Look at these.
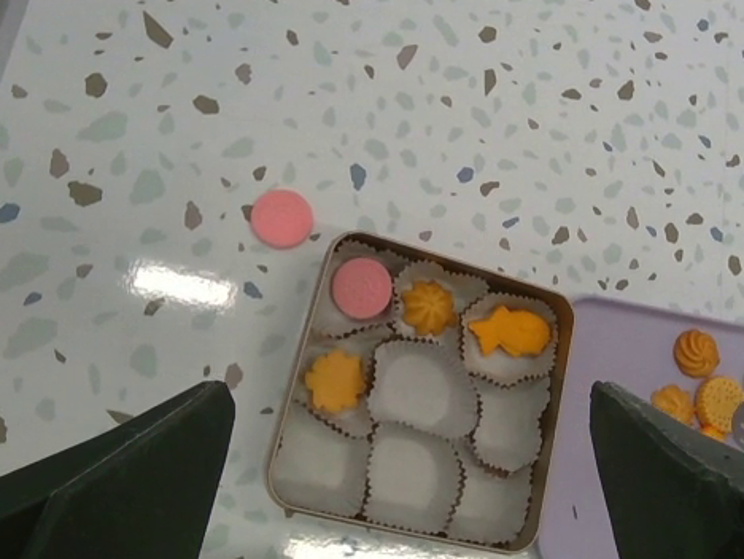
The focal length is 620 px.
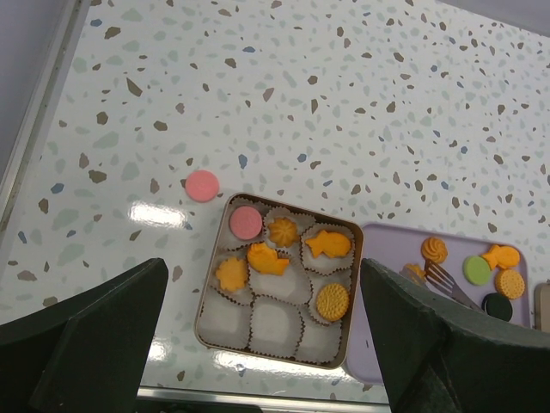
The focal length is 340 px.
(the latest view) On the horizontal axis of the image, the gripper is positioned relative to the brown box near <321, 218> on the left.
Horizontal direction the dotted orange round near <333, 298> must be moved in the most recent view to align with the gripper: left.
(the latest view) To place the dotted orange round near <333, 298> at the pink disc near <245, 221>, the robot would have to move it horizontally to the left in the image.
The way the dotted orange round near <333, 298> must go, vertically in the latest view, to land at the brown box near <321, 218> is up.
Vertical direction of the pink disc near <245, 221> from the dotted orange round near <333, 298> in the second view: up
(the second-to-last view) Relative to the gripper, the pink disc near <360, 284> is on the left.
